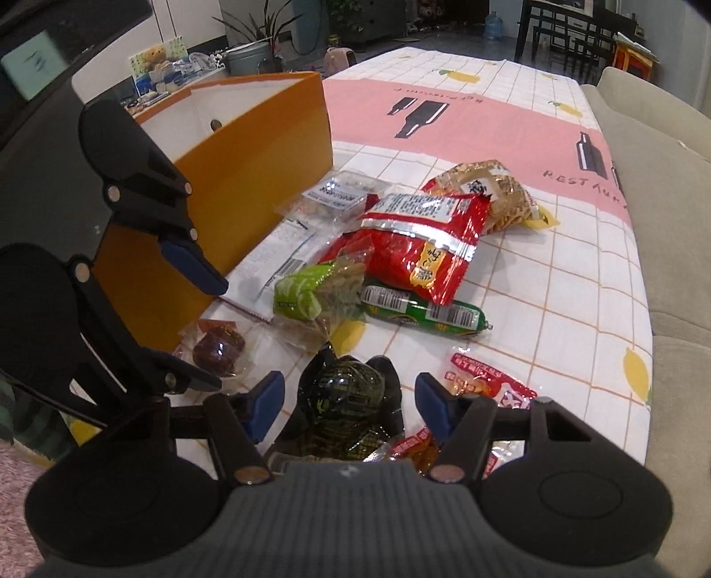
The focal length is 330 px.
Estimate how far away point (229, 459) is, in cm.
6.0
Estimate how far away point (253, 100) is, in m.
0.329
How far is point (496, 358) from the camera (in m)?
0.203
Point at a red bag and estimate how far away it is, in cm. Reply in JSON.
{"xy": [413, 240], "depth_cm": 20.6}
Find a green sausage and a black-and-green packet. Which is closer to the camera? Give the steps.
Green sausage: pixel (422, 311), depth ≈ 20.8 cm
Black-and-green packet: pixel (347, 400), depth ≈ 16.5 cm
Comparison: 16.5 < 20.8
Closer to the camera: black-and-green packet
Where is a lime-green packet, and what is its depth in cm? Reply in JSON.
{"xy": [302, 298], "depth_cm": 18.6}
